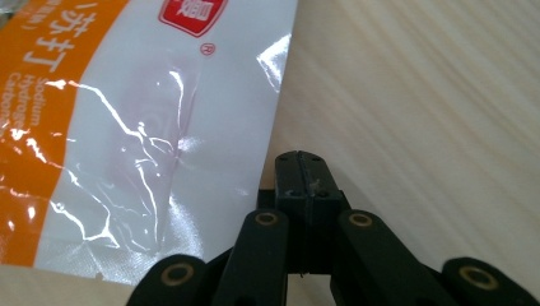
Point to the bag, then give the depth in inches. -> (129,145), 4.7 in
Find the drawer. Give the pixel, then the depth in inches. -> I'd need a view that shows the drawer, and this one doesn't.
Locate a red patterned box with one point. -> This photo doesn't show any red patterned box.
